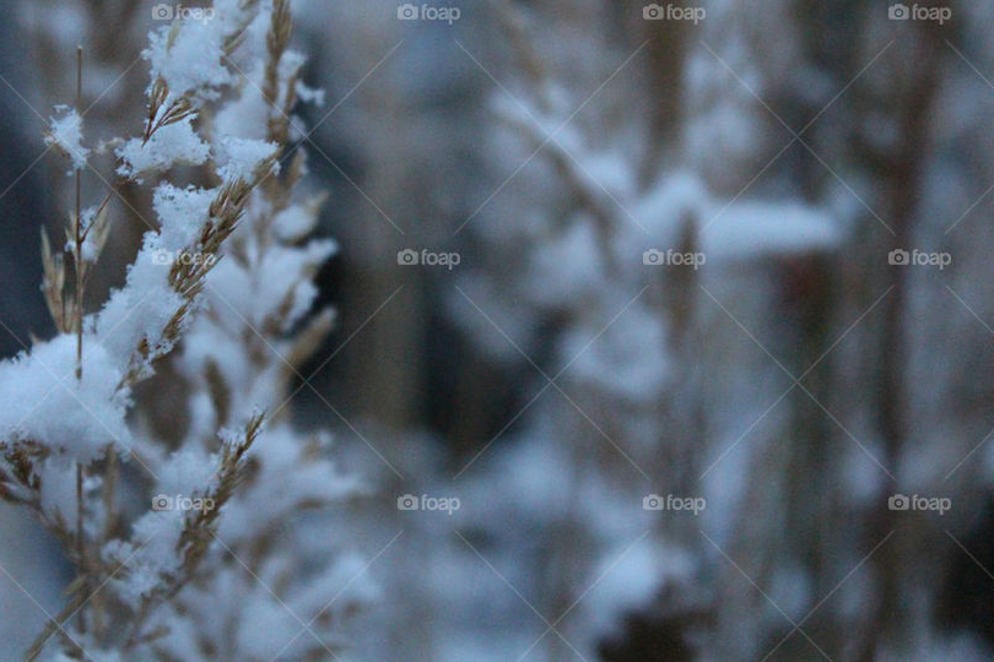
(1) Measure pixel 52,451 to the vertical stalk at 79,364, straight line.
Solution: Roughly 1.4 cm in a straight line.
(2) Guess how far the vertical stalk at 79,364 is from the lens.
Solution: Roughly 14.6 cm.
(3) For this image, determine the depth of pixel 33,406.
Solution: I'd estimate 14.4 cm.
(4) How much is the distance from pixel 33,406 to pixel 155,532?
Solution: Straight line: 2.7 cm.
